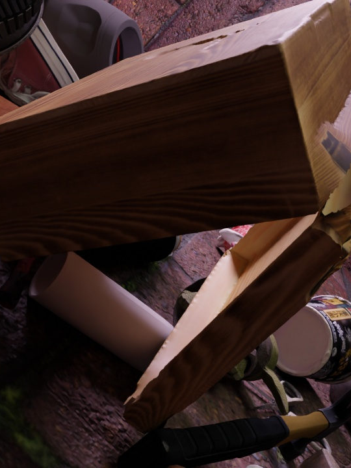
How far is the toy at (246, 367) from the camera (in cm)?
68.5
